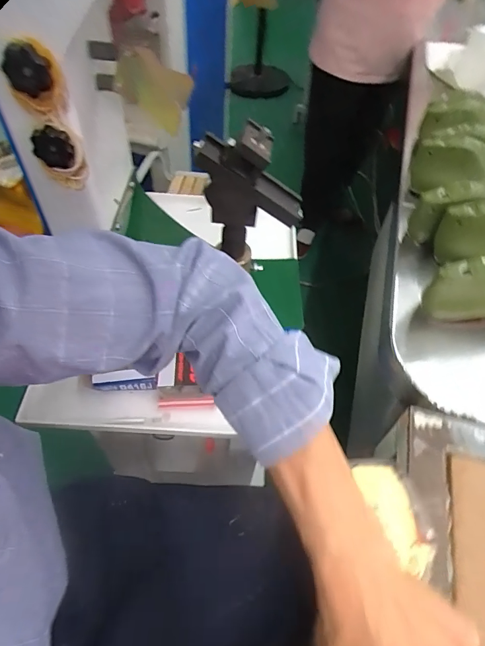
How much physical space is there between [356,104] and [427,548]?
140.5 cm

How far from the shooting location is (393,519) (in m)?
0.317

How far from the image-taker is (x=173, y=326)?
271 millimetres

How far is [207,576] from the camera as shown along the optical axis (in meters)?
0.495

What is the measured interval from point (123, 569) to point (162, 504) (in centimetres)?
8.2

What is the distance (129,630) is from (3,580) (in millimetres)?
265

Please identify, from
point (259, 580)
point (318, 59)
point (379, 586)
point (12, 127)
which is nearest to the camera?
point (379, 586)

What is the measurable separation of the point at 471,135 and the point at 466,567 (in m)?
0.641

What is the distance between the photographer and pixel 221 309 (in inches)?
10.84

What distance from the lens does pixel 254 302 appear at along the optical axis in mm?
283

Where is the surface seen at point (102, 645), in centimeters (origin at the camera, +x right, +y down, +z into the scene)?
(-14.8, 34.0, 42.8)

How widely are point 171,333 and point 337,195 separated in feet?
5.002

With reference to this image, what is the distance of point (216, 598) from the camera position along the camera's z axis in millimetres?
489

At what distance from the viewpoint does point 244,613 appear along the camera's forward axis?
1.634 ft

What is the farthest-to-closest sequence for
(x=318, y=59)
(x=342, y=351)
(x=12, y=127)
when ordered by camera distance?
(x=342, y=351)
(x=318, y=59)
(x=12, y=127)

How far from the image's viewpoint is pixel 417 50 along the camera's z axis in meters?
1.075

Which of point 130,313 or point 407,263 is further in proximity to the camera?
point 407,263

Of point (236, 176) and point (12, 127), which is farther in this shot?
point (236, 176)

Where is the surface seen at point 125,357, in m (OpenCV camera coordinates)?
(-0.076, 0.022, 0.264)

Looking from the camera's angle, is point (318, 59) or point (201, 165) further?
point (318, 59)

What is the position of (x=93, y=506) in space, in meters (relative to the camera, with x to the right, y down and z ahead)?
(-0.184, 0.228, 0.502)

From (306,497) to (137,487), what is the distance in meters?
0.353

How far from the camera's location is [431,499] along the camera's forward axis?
0.410 m
